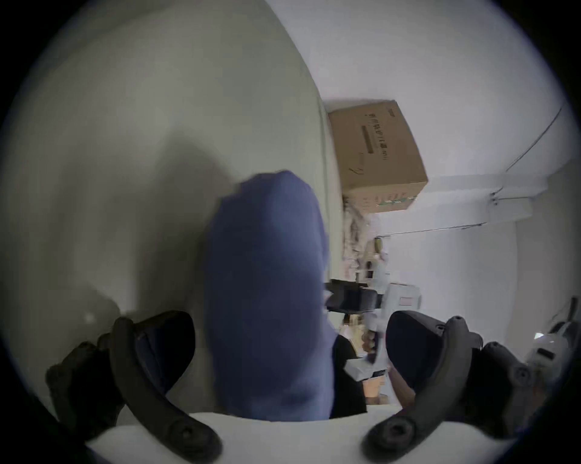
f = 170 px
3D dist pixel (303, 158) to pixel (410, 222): 186.6 cm
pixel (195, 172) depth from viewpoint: 9.0 cm
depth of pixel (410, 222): 161.9 cm
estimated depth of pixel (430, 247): 157.4 cm
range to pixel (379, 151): 78.9 cm
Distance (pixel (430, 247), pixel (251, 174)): 220.4 cm
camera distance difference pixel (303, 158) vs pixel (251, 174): 15.0 cm
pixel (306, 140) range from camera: 32.8 cm
